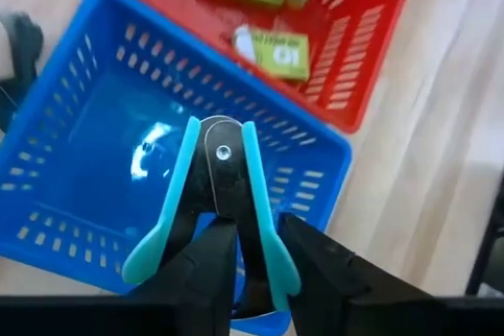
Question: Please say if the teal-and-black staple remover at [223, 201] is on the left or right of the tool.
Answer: Left, that's it.

